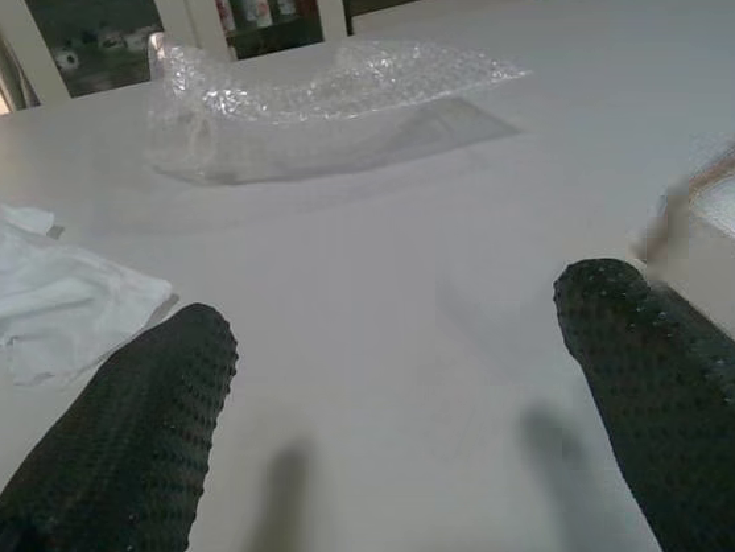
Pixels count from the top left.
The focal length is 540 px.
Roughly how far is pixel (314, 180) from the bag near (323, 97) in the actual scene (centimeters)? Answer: 7.3 centimeters.
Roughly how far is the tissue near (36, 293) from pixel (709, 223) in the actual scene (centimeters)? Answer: 22.2 centimeters.
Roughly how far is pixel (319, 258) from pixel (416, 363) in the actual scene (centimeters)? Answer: 7.2 centimeters.
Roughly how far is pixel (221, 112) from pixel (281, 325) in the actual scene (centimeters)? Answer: 13.9 centimeters.
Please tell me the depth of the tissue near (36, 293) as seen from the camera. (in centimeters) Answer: 20.3 centimeters.
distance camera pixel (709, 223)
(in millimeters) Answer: 121 millimeters.
